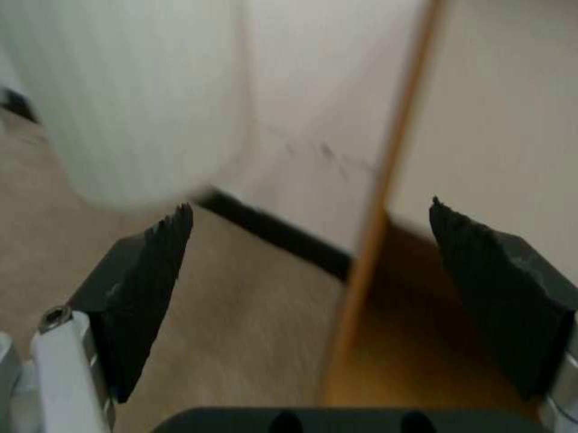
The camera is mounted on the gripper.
nearest pick (the spot at pixel (507,278), the spot at pixel (534,213)): spot at pixel (507,278)
nearest pick (the spot at pixel (70,368), the spot at pixel (156,112)): spot at pixel (70,368)
nearest pick (the spot at pixel (113,61), the spot at pixel (80,176)): spot at pixel (113,61)
